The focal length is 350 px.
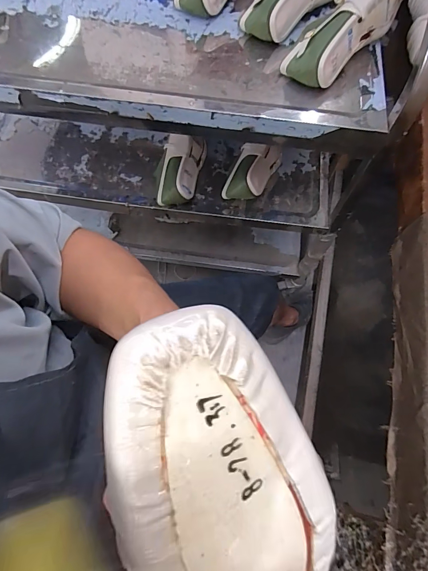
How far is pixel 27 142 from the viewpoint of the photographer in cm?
80.6

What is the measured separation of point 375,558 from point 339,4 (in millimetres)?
691

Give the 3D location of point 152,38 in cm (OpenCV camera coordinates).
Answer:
(-9.9, -40.8, 52.5)

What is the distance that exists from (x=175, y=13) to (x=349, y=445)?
3.577 ft

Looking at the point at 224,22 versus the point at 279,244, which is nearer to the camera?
the point at 224,22

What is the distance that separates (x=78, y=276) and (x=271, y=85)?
1.293 ft

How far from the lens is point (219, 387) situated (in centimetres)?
13.3

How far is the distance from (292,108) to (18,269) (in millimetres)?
396

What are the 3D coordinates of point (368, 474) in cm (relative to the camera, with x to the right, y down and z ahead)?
(40.3, 47.5, 93.6)

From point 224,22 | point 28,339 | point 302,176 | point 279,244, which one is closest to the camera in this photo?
point 28,339

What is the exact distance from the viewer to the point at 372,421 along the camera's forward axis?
98.1 centimetres

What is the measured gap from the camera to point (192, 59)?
0.498m

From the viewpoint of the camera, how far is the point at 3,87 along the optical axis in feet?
1.569

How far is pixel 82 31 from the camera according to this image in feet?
1.757

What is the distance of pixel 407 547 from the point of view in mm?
361

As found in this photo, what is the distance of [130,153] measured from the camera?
0.802 meters

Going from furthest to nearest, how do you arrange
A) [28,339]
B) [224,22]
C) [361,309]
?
[361,309] > [224,22] > [28,339]

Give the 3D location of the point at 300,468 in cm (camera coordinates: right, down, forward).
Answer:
(3.6, 7.2, 14.8)

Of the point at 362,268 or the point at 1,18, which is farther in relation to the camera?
the point at 362,268

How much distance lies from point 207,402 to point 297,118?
1.440ft

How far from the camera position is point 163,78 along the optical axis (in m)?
0.485

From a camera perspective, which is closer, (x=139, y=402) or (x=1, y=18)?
(x=139, y=402)

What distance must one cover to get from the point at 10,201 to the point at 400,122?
459mm
